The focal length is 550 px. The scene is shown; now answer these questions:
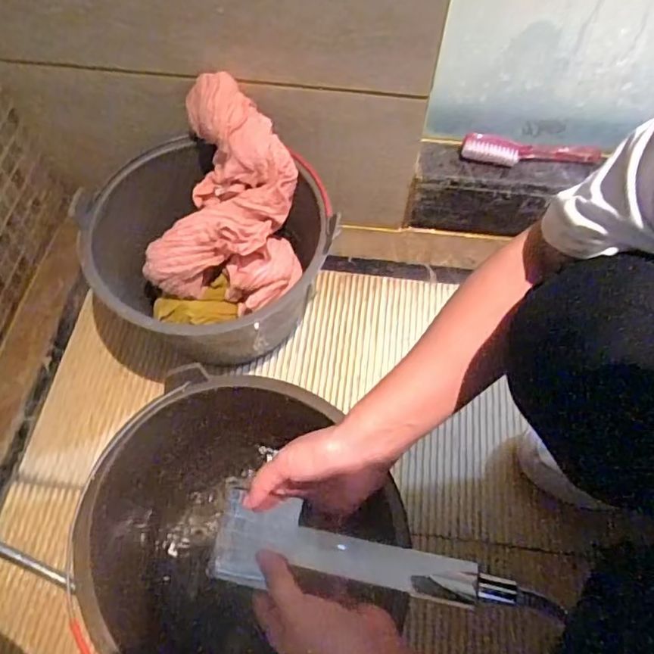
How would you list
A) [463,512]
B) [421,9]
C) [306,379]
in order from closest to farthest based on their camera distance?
[421,9] < [463,512] < [306,379]

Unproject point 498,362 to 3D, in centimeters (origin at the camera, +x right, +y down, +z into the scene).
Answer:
(14.0, 2.9, 44.8)

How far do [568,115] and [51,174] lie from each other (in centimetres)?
75.0

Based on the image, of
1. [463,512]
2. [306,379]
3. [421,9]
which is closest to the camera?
[421,9]

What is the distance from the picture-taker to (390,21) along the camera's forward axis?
1.851ft

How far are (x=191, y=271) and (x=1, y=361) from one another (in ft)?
0.942

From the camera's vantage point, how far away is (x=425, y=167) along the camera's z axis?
77.2 cm

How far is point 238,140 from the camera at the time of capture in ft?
2.043

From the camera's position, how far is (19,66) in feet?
2.157

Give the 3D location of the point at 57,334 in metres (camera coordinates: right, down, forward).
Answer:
(-0.382, 0.011, 0.778)

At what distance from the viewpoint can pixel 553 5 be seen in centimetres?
61.7

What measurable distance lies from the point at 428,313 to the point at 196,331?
1.146ft

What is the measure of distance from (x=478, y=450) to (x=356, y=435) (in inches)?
10.68

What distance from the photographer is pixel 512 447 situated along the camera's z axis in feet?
2.183

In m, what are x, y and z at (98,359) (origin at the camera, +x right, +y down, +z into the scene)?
(-0.304, 0.044, 0.729)

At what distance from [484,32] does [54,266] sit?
0.671 metres

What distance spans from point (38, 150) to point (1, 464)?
43.6cm

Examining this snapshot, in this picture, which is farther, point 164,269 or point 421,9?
point 164,269

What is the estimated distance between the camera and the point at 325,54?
0.605 m

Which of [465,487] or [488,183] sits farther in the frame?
[488,183]

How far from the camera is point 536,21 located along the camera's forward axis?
2.078 feet

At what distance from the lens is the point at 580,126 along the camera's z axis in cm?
74.1

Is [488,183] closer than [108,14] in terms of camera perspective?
No
